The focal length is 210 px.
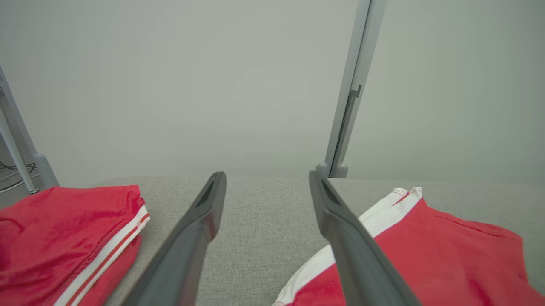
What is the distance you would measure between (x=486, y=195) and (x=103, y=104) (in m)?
0.981

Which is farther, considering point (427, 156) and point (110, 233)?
point (427, 156)

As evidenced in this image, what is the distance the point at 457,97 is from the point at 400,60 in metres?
0.248

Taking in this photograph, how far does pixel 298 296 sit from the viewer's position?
17.4cm

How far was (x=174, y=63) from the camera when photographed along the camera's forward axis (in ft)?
1.857

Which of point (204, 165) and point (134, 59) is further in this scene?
point (204, 165)

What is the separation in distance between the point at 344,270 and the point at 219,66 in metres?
0.616

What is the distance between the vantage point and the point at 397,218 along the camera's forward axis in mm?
282

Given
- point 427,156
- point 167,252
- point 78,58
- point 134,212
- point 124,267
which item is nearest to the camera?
point 167,252

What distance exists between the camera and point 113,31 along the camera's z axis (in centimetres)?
51.8

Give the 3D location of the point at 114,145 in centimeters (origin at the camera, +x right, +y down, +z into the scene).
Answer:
(-51.3, -5.5, 66.4)

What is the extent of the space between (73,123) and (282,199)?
0.717 m

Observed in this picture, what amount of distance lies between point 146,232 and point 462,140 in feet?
3.176

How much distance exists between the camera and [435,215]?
297mm

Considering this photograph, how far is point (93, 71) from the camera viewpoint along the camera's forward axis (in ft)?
1.831

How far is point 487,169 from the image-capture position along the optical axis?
2.595 feet

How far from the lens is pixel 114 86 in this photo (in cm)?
58.1

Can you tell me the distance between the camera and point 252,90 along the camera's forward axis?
0.613 m

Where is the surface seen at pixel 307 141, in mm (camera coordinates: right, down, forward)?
(114, -68, 702)

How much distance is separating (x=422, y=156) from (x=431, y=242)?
24.63 inches

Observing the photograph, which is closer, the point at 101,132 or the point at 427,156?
the point at 101,132

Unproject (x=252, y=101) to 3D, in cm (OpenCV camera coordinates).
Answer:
(-6.1, -18.1, 62.8)

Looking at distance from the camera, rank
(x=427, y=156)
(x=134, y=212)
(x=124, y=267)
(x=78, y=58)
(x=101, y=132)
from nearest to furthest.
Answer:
(x=124, y=267)
(x=134, y=212)
(x=78, y=58)
(x=101, y=132)
(x=427, y=156)
